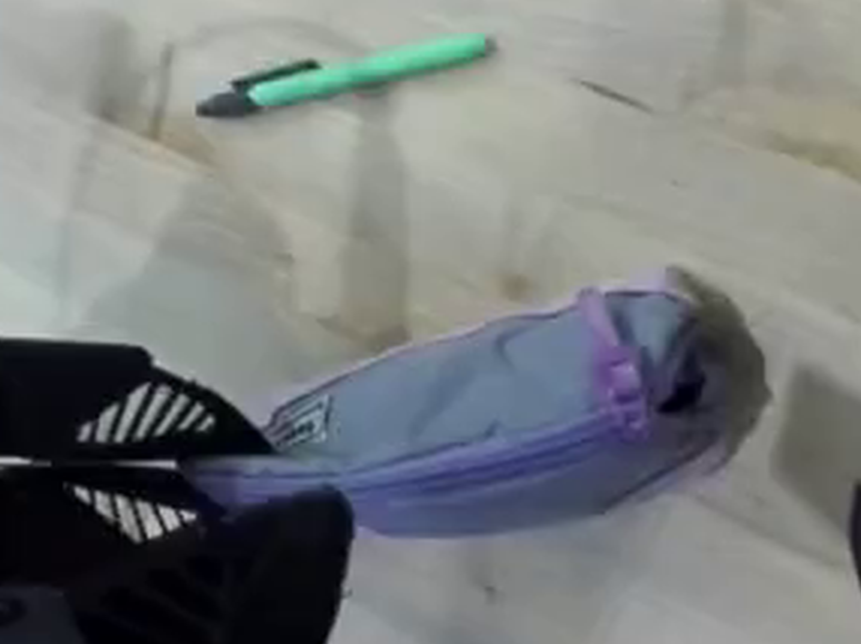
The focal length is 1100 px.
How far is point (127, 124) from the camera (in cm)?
51.5
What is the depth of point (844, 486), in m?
0.408
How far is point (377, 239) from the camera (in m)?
0.472
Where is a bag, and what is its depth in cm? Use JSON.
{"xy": [525, 422], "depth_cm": 35.0}
